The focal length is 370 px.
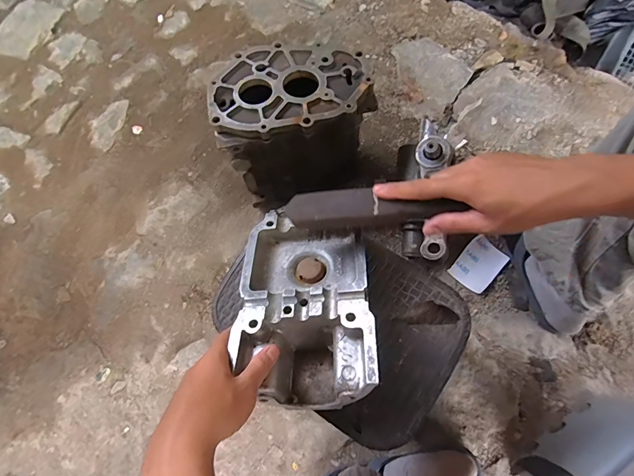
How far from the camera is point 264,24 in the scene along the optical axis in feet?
3.174

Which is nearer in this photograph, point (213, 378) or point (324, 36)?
point (213, 378)

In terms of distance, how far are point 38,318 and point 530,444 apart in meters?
0.952

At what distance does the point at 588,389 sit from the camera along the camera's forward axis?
0.606 metres

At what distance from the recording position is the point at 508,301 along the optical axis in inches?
26.85

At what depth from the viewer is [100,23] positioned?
1.008m

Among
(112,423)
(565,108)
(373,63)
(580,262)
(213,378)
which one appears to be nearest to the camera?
(213,378)

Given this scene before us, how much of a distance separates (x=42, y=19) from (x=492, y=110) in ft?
3.950

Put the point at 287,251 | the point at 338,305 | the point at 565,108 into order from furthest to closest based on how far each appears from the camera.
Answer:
the point at 565,108 > the point at 287,251 > the point at 338,305

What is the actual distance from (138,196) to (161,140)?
0.494 feet

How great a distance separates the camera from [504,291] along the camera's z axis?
2.263 ft

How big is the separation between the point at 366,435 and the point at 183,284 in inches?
20.57

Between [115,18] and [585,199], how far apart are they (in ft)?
3.926

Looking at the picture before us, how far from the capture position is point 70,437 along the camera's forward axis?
0.693 m

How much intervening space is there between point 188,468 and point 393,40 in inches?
37.30

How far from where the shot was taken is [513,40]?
35.25 inches

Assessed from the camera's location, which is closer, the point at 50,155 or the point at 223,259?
the point at 223,259

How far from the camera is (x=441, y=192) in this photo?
338 mm

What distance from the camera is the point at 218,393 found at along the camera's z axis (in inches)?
11.58

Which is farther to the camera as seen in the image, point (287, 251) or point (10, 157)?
point (10, 157)

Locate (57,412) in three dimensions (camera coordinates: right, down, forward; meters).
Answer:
(-0.500, 0.337, 0.710)

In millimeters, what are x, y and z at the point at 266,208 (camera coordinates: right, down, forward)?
(-109, -63, 793)

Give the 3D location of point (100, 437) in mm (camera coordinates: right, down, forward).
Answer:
(-403, 371, 686)
